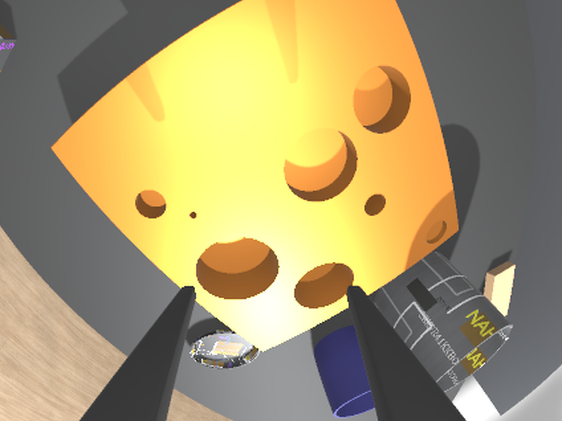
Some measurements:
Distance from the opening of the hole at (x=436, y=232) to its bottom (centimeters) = 0.5
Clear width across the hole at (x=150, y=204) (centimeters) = 1.7
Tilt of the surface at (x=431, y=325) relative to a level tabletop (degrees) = 89
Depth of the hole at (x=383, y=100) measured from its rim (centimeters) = 1.9
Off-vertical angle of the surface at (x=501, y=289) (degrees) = 69
